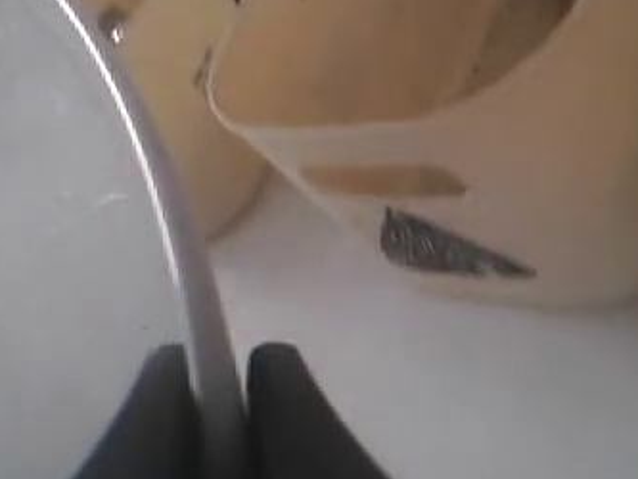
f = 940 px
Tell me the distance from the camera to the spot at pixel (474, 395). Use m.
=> It's roughly 0.433 m from the lens.
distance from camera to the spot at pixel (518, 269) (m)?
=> Its depth is about 0.410 m.
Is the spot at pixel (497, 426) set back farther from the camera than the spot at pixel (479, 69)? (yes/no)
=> no
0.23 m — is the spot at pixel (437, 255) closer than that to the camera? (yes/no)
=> no
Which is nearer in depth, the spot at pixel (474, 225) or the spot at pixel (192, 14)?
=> The spot at pixel (474, 225) is closer.
